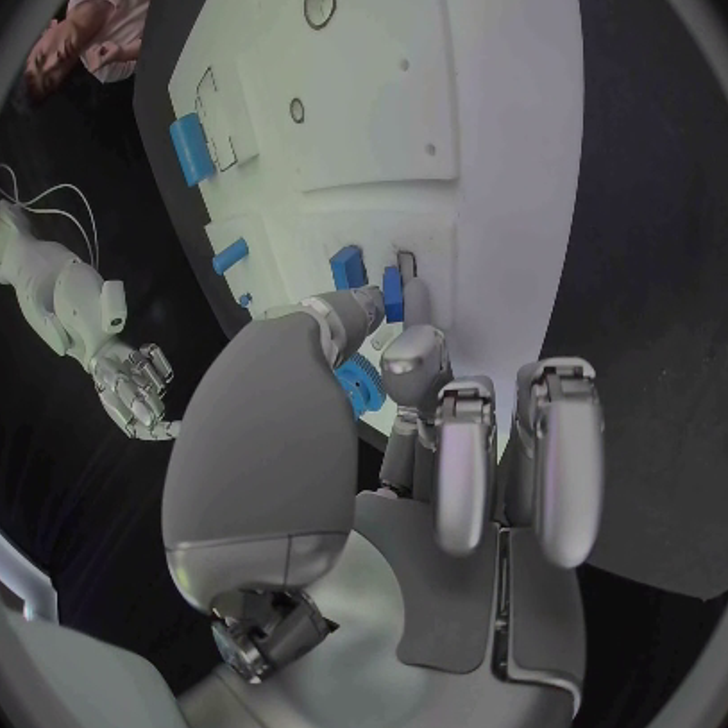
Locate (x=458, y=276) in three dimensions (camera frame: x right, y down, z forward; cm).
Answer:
(5.3, -3.9, 12.8)

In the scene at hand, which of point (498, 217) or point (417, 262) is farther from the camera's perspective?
point (417, 262)

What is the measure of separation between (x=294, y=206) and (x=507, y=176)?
0.478ft

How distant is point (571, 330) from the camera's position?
107 millimetres

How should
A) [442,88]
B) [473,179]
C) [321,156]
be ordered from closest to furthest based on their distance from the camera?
[442,88], [473,179], [321,156]

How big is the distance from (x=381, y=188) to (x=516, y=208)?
2.78 inches

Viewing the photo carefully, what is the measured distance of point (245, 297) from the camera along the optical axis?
11.08 inches

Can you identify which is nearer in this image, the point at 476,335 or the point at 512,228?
the point at 512,228

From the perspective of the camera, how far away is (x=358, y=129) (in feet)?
0.335

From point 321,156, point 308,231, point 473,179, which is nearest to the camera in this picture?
point 473,179

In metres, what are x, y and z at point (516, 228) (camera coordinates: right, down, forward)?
(0.071, -0.051, 0.094)

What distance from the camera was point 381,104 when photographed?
89 mm

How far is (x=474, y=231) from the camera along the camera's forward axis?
0.353ft

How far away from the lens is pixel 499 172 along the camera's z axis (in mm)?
84

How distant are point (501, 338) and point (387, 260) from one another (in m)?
0.081

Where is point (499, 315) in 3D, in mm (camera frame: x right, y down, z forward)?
(78, -22, 127)

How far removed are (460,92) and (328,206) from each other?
0.100m

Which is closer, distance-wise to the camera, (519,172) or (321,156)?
(519,172)

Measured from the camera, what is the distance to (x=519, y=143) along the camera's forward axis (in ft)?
0.238

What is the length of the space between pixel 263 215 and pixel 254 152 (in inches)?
1.94

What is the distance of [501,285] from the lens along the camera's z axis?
115 millimetres

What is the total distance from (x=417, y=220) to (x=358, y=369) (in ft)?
0.412

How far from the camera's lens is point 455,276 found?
12.9 cm
